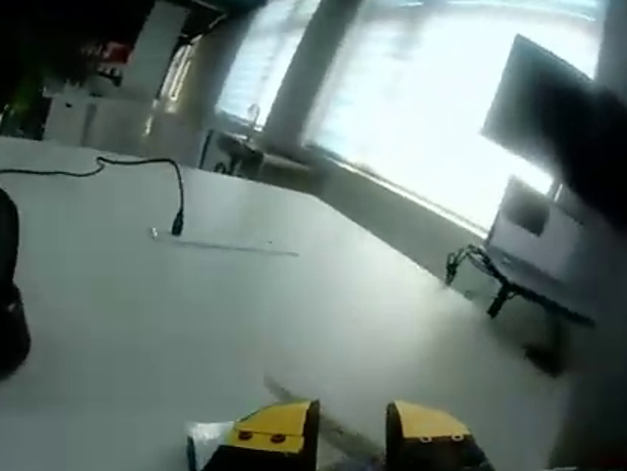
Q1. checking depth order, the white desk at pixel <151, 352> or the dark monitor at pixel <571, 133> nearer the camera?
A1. The white desk.

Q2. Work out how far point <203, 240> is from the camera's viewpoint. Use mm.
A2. 580 mm.

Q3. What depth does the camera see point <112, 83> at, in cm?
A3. 368.3 cm.

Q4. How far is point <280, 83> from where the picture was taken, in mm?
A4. 2674 mm.

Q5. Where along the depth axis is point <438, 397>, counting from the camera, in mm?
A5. 344 mm.

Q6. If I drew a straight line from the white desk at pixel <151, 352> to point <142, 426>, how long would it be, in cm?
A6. 9.1 cm.

